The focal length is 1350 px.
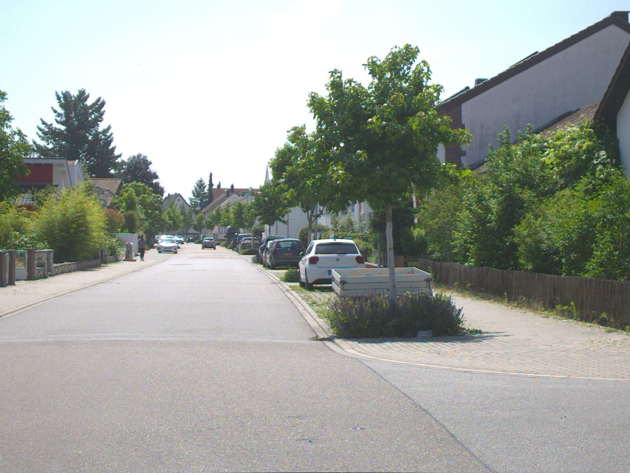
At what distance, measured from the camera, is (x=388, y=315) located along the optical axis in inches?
823

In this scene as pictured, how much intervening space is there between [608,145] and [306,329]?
10.4 meters

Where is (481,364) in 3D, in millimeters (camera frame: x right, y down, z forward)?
(2116, 1613, 17143)

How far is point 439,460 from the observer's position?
31.0ft

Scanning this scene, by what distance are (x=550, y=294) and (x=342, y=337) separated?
631 cm

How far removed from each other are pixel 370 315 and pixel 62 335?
5.27 meters

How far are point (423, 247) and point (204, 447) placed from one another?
39.4m

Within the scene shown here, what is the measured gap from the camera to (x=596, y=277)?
25390mm

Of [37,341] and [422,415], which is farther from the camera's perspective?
[37,341]

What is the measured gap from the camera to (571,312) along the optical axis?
24.6 m

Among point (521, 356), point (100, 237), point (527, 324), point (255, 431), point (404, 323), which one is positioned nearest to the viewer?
point (255, 431)

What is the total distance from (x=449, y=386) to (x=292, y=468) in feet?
18.9

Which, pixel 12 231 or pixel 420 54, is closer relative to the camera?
pixel 420 54

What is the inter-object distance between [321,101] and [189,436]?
40.3ft

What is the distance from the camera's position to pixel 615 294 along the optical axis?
2180cm

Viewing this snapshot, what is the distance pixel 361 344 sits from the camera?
20.7m

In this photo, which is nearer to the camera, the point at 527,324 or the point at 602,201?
the point at 527,324

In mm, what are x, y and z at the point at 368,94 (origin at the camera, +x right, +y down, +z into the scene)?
(865, -2284, 21764)

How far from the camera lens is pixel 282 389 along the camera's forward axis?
13.6 metres

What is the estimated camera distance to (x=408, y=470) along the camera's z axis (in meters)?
8.96

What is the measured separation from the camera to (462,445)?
391 inches

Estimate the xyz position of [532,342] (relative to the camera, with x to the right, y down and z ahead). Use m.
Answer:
(3.26, 1.58, 20.21)

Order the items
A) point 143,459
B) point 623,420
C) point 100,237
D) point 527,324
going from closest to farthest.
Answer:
point 143,459, point 623,420, point 527,324, point 100,237
